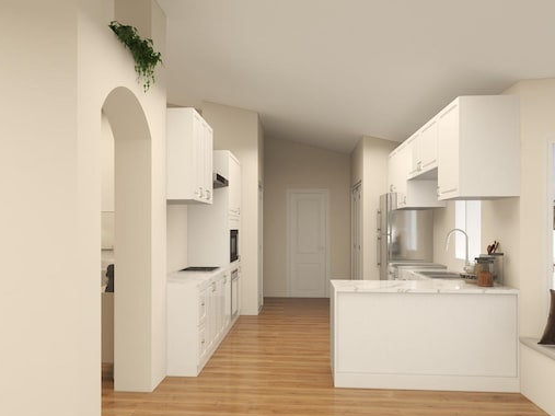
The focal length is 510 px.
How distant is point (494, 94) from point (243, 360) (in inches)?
134

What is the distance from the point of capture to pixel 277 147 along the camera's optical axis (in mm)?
9795

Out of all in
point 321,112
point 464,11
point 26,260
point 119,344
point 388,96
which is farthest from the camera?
point 321,112

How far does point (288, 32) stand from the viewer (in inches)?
168

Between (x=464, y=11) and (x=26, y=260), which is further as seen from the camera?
(x=464, y=11)

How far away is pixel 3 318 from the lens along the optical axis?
2.44 metres

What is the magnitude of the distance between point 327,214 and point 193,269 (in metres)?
4.38

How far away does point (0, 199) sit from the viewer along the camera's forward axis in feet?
8.02

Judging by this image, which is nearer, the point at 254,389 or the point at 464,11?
the point at 464,11

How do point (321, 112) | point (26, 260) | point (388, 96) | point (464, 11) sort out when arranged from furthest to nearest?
point (321, 112)
point (388, 96)
point (464, 11)
point (26, 260)

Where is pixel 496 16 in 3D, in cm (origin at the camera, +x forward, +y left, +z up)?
(335, -139, 122)

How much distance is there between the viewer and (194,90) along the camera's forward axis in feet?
23.0

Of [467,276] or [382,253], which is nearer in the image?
[467,276]

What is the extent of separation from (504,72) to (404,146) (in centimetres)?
229

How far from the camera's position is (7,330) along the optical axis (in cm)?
245

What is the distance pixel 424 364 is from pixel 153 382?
221 cm

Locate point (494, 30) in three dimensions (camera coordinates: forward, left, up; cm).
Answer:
(351, -145, 119)

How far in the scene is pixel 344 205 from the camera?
32.1 ft

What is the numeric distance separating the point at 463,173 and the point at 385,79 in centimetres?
142

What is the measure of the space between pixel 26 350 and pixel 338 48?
3.39 meters

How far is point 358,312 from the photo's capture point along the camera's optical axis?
4203mm

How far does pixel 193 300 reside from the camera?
4.44 meters

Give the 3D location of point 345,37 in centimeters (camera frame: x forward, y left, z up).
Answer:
(419, -55, 138)
